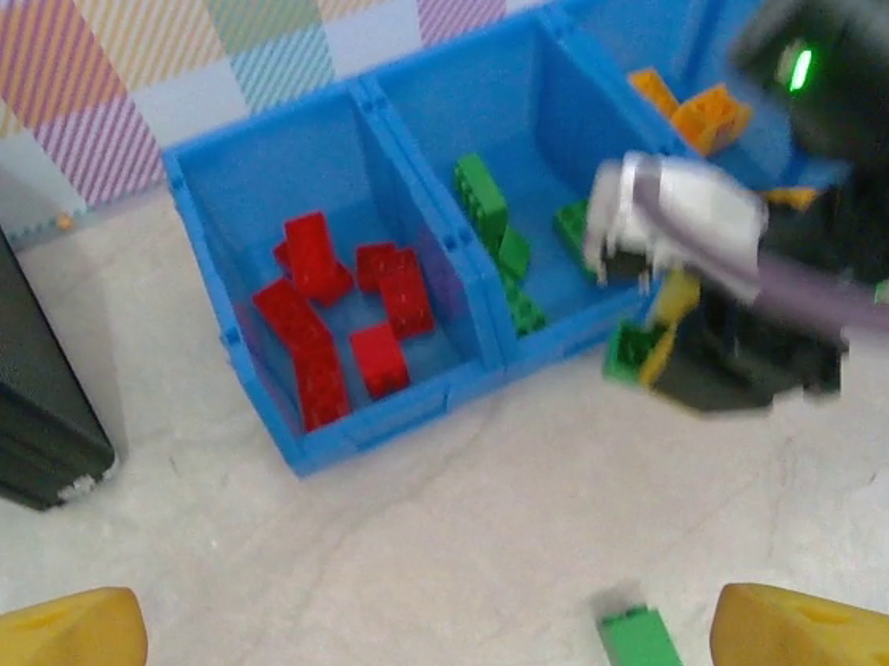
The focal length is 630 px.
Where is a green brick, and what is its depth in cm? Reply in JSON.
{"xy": [516, 250], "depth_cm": 47.8}
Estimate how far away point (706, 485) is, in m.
0.416
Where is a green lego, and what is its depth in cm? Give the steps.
Pixel: (643, 655)
Opposite edges: (610, 662), (670, 638)
Size in pixels = √((670 - 610)² + (662 - 638)²) = 65 px
Physical size ≈ 3.6 cm
Distance from the camera = focal length · physical size / size in pixels = 630 · 3.6 / 65 = 34.9 cm
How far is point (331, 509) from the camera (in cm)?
43.2
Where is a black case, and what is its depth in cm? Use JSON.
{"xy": [10, 428], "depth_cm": 35.0}
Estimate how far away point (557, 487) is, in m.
0.424
